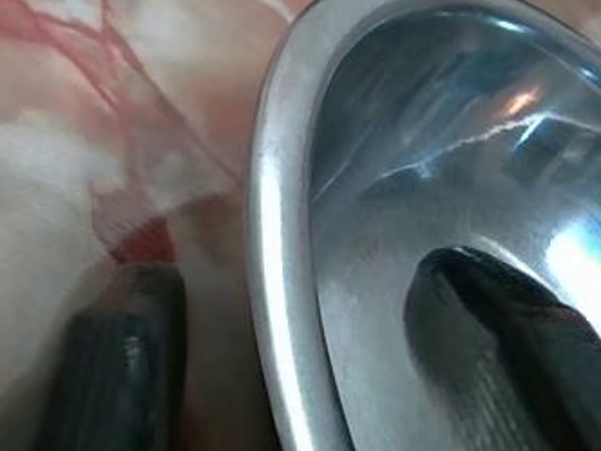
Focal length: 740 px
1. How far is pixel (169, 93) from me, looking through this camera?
~15.4 centimetres
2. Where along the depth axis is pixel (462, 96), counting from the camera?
~16.8 centimetres
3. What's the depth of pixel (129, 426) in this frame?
~6.3 centimetres
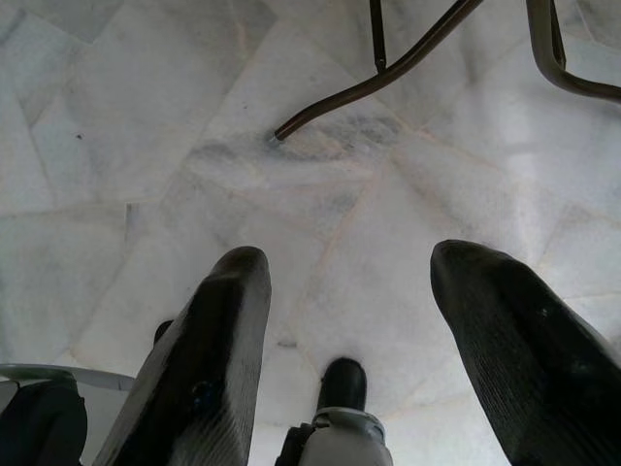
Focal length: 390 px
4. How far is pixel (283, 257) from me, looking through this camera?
~68.6 centimetres
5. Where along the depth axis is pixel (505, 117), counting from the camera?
~69.1 centimetres
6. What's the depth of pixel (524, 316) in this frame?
~6.4 centimetres
